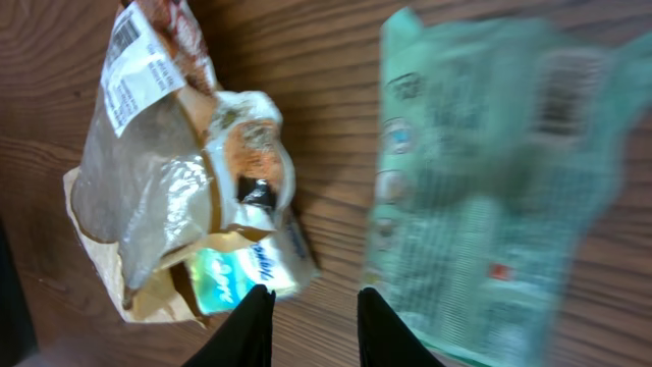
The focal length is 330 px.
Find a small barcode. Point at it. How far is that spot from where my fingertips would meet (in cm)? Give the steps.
Where the fingertips would meet: at (322, 303), depth ≈ 9.5 cm
Small barcode: at (574, 69), depth ≈ 10.9 cm
Ahead = object depth - fingertip depth = 10.9 - 9.5 = 1.4 cm
Right of the fingertips ≈ 8.4 cm
Down from the fingertips ≈ -7.2 cm
Distance = sqrt(ahead^2 + right^2 + down^2) = sqrt(1.4^2 + 8.4^2 + (-7.2)^2) = 11.2 cm
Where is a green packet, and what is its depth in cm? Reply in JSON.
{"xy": [514, 101], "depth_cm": 11.9}
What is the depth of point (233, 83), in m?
0.178
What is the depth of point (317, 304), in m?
0.188
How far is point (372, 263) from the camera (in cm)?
15.9
